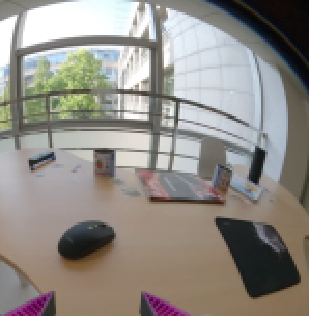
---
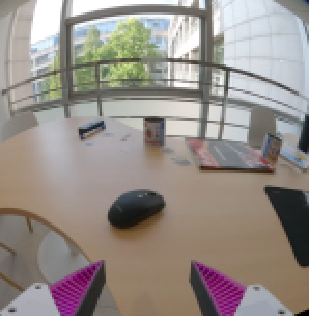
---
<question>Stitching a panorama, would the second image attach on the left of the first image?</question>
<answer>Yes.</answer>
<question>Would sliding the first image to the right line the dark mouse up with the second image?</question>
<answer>Yes.</answer>
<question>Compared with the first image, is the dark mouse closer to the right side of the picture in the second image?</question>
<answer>Yes.</answer>
